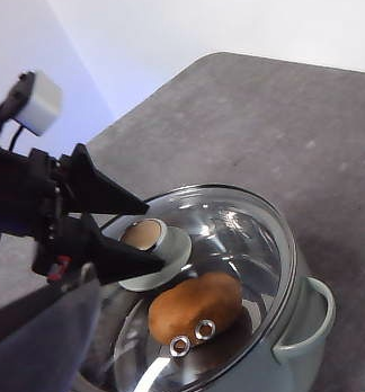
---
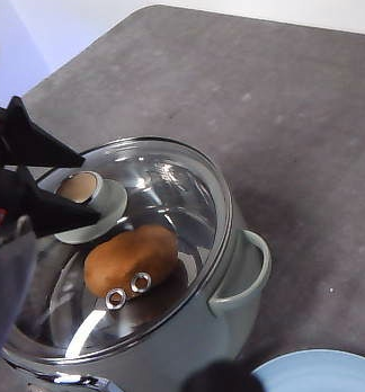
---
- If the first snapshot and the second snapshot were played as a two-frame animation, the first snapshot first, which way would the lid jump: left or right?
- left
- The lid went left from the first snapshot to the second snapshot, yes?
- yes
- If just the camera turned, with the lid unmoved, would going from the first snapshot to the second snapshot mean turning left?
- no
